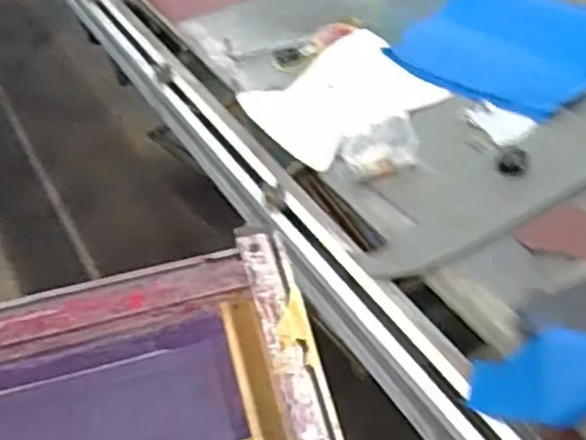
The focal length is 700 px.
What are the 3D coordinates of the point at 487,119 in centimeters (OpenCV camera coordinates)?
(33.3, -17.1, 117.9)

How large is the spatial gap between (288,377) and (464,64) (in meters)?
0.91

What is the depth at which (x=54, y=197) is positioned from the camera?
2.36m

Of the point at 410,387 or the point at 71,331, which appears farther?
the point at 410,387

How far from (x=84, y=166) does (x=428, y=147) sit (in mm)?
1573

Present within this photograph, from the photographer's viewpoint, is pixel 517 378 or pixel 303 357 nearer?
pixel 303 357

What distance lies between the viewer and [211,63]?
1.48 metres

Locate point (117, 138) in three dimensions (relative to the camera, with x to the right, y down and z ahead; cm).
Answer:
(-58.8, -27.0, 249.2)

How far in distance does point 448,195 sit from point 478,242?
0.12 meters

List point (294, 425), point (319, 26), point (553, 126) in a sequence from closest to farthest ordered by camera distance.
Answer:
point (294, 425) → point (553, 126) → point (319, 26)

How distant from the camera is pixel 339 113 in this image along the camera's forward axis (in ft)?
4.21

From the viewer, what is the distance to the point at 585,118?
115.1 centimetres

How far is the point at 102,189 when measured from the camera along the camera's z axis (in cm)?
240.6

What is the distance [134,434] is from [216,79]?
972 mm

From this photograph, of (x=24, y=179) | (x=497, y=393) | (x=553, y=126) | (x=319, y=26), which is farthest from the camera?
(x=24, y=179)

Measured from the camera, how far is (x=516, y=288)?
0.92m

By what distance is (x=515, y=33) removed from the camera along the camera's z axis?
134.3cm

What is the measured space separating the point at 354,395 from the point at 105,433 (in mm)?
634

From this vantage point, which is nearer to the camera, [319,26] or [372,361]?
[372,361]

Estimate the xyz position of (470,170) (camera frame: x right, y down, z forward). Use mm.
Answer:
(285, -79, 1108)

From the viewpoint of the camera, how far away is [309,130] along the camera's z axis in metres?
1.26

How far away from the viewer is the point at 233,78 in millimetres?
1428

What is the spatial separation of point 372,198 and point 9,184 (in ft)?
5.54
